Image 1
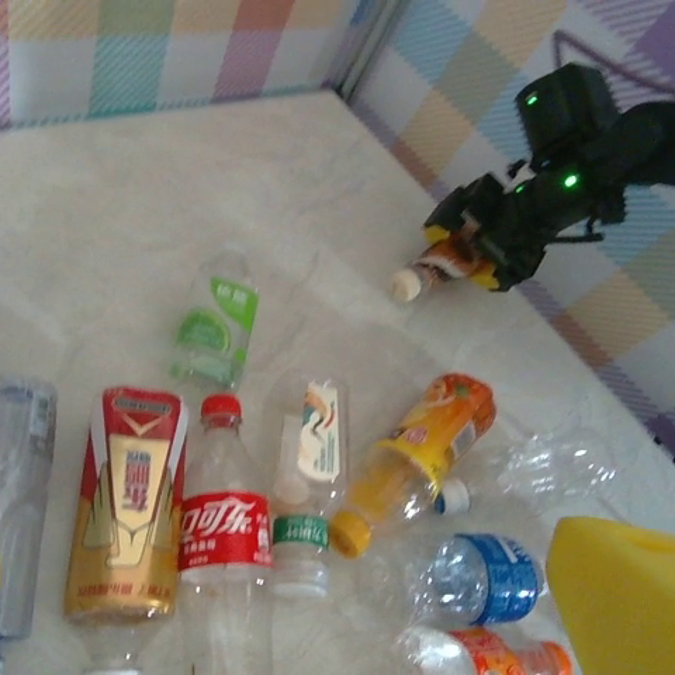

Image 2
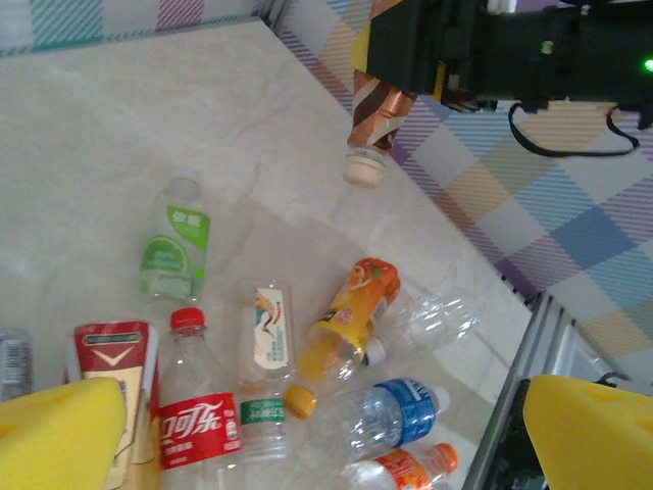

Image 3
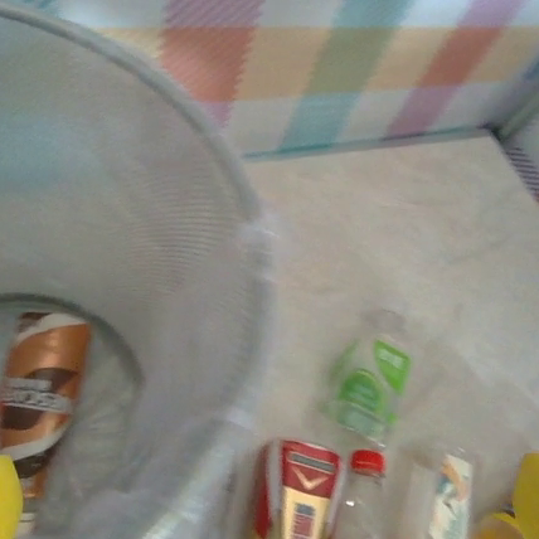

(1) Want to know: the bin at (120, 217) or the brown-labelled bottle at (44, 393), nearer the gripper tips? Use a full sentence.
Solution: Weighing the bin at (120, 217) against the brown-labelled bottle at (44, 393), the one closer to the hand is the bin.
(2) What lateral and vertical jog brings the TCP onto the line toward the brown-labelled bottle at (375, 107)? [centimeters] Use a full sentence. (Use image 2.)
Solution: The horizontal and vertical correction to target the brown-labelled bottle at (375, 107) is 4.3 centimeters to the right and 3.3 centimeters up.
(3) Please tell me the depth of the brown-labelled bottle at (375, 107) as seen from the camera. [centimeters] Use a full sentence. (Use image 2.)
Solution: The camera is separated from the brown-labelled bottle at (375, 107) by 30.9 centimeters.
